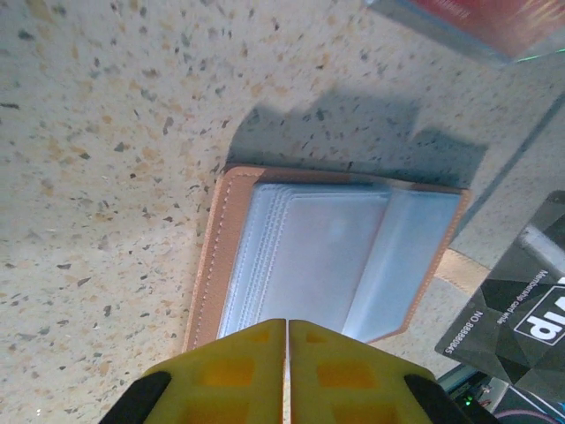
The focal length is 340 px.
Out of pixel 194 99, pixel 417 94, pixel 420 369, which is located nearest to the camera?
pixel 420 369

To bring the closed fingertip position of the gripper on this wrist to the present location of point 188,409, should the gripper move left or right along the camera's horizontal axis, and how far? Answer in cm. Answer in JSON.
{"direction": "left", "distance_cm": 1.7}

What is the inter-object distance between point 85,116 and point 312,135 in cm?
7.3

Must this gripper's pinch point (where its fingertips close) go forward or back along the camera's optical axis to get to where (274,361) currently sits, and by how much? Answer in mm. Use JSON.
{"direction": "back", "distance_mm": 26}

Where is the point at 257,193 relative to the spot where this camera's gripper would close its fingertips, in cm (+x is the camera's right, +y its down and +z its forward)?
(-0.9, -4.0, 1.9)

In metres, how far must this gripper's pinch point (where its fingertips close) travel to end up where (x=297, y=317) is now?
0.055

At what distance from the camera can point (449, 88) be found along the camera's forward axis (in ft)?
0.523

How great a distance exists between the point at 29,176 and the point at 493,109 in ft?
0.700

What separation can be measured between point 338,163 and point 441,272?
5.15 inches

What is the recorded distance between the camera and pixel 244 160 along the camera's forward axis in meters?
0.114

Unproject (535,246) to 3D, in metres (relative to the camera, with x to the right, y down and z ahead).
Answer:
(0.117, 0.016, 0.158)

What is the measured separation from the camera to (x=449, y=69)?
153 millimetres

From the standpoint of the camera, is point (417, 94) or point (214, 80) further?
point (417, 94)

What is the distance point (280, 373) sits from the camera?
0.064 meters

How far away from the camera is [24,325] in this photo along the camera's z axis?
0.317ft

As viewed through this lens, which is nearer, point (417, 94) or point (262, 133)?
point (262, 133)

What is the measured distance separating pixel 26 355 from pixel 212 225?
0.066 m

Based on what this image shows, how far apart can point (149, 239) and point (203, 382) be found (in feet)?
0.184

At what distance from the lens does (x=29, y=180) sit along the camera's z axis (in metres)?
0.082

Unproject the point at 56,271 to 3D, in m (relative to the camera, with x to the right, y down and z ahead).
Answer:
(-0.063, 0.017, 0.095)

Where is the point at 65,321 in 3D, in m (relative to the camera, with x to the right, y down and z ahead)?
(-0.066, 0.033, 0.103)

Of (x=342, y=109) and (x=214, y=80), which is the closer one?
(x=214, y=80)

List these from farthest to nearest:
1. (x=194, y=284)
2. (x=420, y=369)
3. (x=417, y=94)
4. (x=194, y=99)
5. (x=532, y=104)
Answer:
(x=532, y=104) → (x=417, y=94) → (x=194, y=284) → (x=194, y=99) → (x=420, y=369)

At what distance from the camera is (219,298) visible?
0.126 metres

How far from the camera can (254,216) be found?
115 mm

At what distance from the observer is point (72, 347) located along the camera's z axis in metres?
0.108

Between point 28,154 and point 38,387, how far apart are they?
76mm
